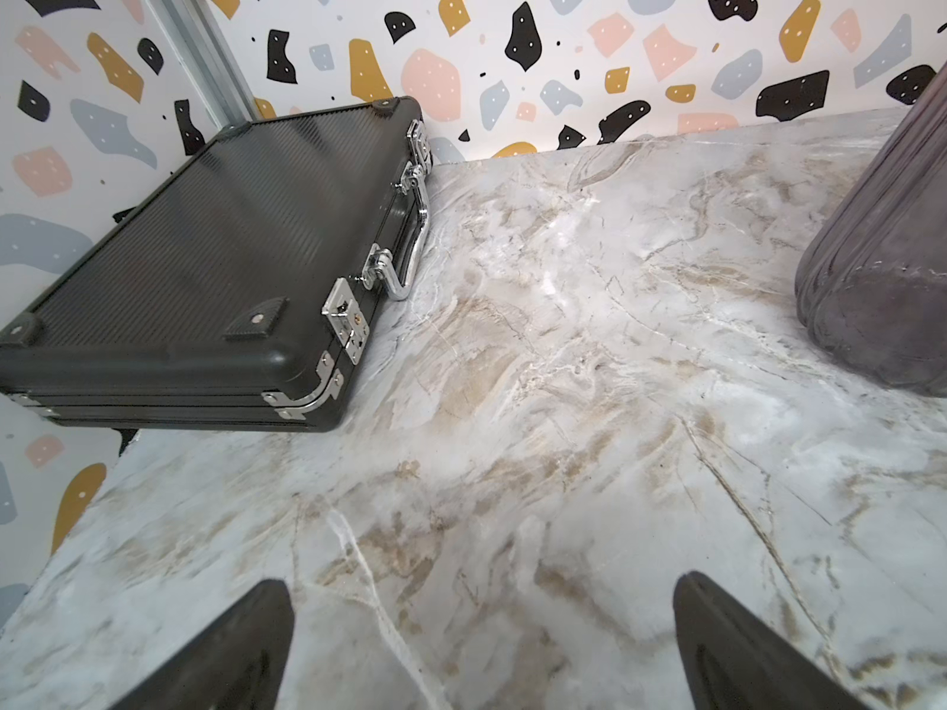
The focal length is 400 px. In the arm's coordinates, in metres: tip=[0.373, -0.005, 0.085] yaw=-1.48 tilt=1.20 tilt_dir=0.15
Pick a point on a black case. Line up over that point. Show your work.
Black case: pixel (205, 323)
Where the gripper would land: (511, 653)
Gap right in the image ~ -0.146 m
Gap up in the image ~ 0.128 m
Image right, in the arm's axes = (cos(yaw), sin(yaw)) = (cos(-1.48), sin(-1.48)) = (0.091, -0.996)
Image up, in the arm's axes = (-sin(yaw), cos(yaw)) = (0.996, 0.091)
Move = gap right * image right + gap up * image up = -0.146 * (0.091, -0.996) + 0.128 * (0.996, 0.091) = (0.114, 0.157) m
Target = tip + move = (0.373, -0.005) + (0.114, 0.157) = (0.487, 0.152) m
Length of the move = sqrt(0.114**2 + 0.157**2) = 0.194 m
Lined up already (within 0.02 m)? 0.194 >= 0.02, so no
